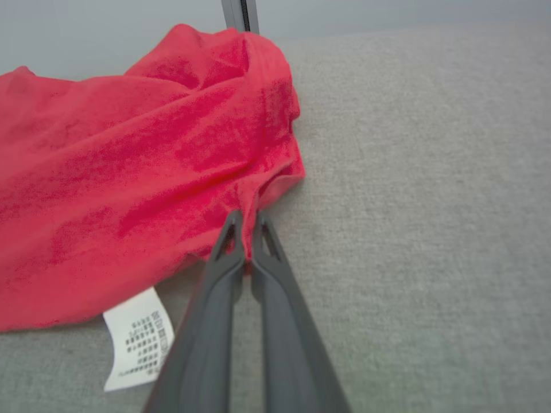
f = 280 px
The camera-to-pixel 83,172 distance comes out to 6 inches.
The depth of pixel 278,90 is 6 inches.
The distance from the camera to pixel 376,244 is 5 inches.
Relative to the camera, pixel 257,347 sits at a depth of 4 inches.
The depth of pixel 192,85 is 7 inches.
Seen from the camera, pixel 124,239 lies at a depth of 5 inches.
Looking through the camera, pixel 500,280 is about 5 inches away.
